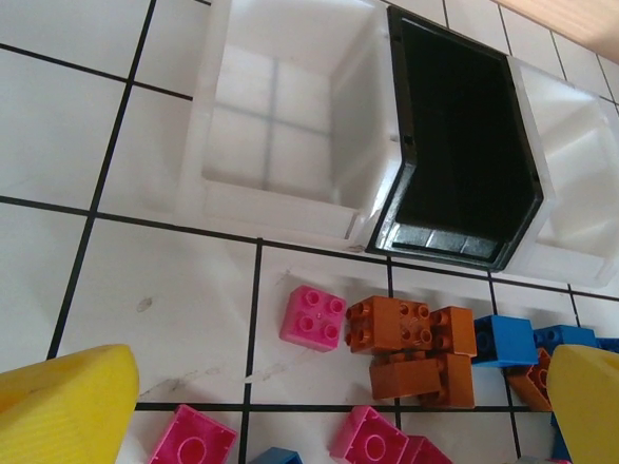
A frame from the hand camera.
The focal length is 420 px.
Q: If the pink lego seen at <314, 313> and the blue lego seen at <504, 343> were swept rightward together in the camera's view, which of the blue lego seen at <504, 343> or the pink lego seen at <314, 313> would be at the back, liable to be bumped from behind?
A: the pink lego
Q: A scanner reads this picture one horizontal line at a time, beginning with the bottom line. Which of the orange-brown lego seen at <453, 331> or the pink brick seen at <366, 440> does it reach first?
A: the pink brick
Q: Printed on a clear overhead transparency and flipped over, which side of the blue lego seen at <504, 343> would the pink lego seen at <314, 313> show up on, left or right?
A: right
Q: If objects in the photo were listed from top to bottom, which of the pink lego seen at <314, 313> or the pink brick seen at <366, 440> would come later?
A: the pink brick
